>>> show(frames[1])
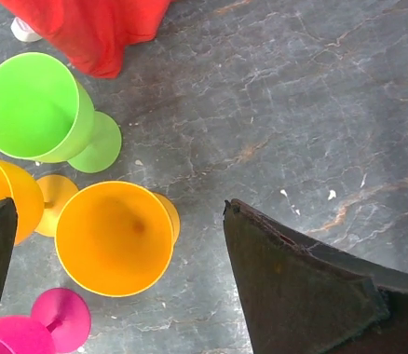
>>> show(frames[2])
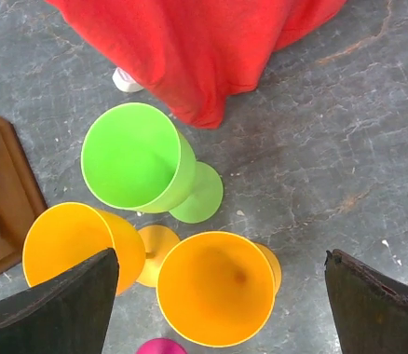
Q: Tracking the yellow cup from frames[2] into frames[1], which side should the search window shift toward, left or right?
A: Left
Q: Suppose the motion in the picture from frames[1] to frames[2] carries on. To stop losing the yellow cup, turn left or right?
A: Right
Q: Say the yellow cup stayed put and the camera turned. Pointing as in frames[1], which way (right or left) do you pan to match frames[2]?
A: Left
